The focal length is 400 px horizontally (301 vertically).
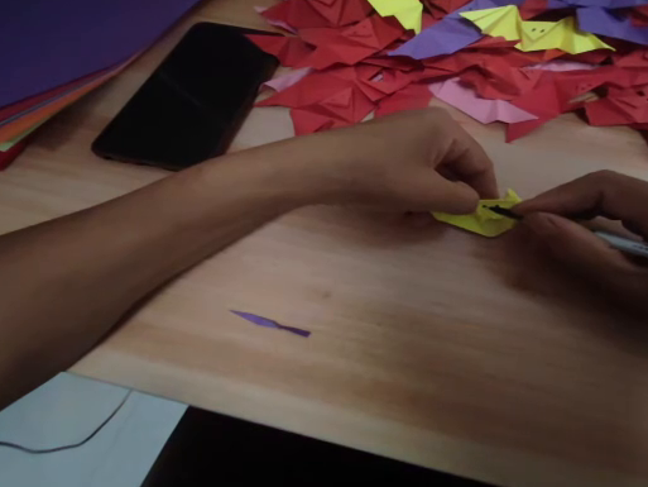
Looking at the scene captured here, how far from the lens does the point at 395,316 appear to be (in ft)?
0.72

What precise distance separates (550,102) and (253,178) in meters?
0.22

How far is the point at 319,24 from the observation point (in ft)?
0.85

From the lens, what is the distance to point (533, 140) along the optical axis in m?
0.25

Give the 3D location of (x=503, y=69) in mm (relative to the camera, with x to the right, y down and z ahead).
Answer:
(125, -157, 239)

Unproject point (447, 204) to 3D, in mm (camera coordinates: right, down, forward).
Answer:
(59, -24, 186)

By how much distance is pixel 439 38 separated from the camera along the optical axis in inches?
8.81

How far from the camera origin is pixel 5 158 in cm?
25.4

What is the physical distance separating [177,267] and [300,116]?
0.14 metres

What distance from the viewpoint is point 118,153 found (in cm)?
24.8

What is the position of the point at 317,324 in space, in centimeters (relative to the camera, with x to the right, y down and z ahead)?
(-0.2, 5.1, 22.0)

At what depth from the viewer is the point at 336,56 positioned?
0.25m

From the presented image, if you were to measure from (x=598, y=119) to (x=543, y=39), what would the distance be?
0.08 metres

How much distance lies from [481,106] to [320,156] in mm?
165

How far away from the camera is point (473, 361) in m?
0.21

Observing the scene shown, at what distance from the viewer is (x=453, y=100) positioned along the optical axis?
0.839 feet
